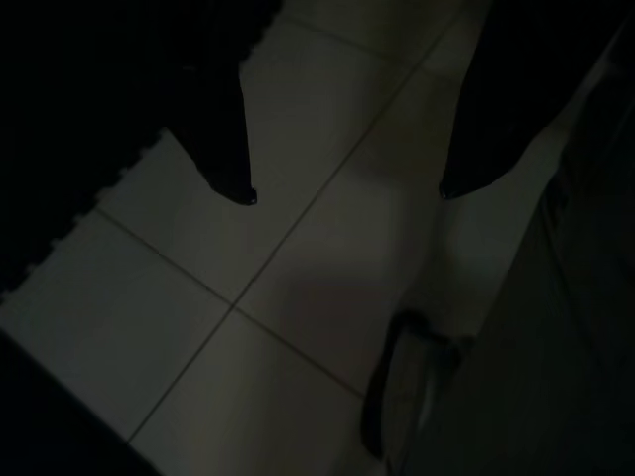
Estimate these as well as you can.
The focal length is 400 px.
<question>Distance from camera to the surface at (19, 287): does it exceed 100 cm? Answer yes or no.</question>
<answer>no</answer>
<question>depth of the surface at (329, 210)
Give it in cm.</question>
<answer>60.8 cm</answer>
<question>If I'm looking through this camera, how far away is the surface at (300, 220)? Give it in cm.</question>
<answer>60.5 cm</answer>
<question>Tell me the distance from the viewpoint to the surface at (115, 433). Give it in cm.</question>
<answer>61.1 cm</answer>
<question>Can you measure the surface at (309, 187) to the surface at (317, 217)? Give it in cm.</question>
<answer>4.7 cm</answer>
